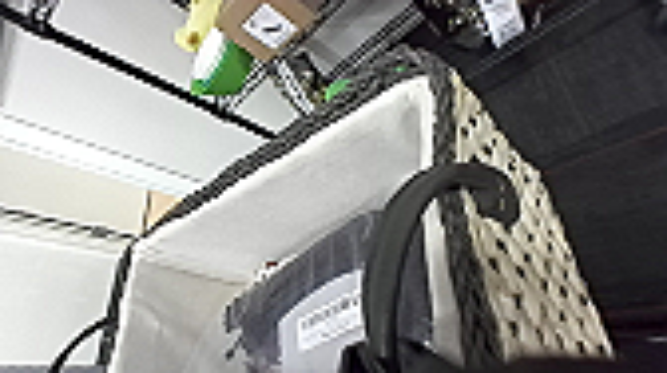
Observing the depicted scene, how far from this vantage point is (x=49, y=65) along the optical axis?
703 millimetres

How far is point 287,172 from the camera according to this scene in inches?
9.62

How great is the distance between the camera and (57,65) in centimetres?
70.8

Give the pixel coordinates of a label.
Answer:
(319, 307)
